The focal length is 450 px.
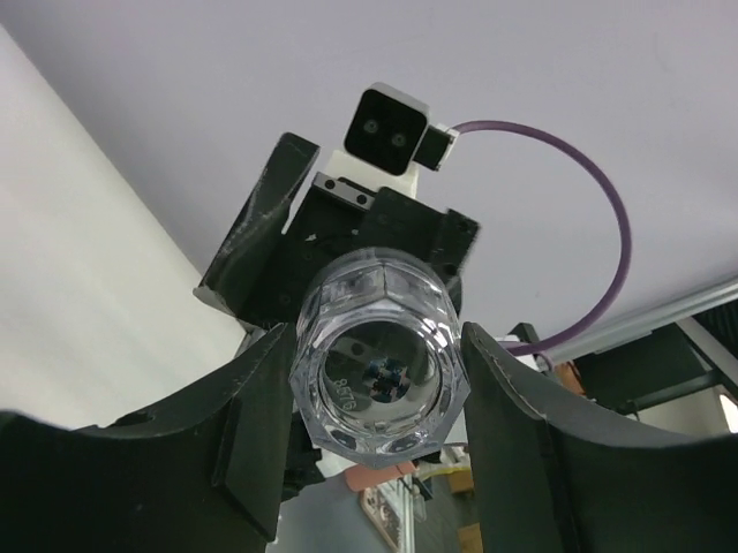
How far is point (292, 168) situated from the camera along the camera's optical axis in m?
0.227

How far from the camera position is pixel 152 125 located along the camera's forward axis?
0.669 m

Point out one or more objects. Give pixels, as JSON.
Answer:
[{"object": "glass", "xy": [378, 357]}]

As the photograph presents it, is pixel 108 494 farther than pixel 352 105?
No

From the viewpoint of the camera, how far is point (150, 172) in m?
0.698

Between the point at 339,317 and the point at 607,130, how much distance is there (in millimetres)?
667

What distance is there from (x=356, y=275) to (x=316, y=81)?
1.855 ft

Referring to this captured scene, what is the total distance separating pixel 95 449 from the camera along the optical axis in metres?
0.044

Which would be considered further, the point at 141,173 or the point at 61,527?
the point at 141,173

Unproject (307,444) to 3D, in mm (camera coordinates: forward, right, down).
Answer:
(504, -76, 187)

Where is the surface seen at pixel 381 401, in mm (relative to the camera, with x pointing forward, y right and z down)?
(136, 2, 38)

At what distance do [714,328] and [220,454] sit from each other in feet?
13.511

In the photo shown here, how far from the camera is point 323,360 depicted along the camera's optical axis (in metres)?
0.133

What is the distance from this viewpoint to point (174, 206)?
28.47 inches

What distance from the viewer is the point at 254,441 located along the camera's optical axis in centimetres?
9.5

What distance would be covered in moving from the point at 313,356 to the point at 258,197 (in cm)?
9.9

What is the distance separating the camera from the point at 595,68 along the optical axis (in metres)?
0.617

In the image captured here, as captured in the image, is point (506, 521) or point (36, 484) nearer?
point (36, 484)
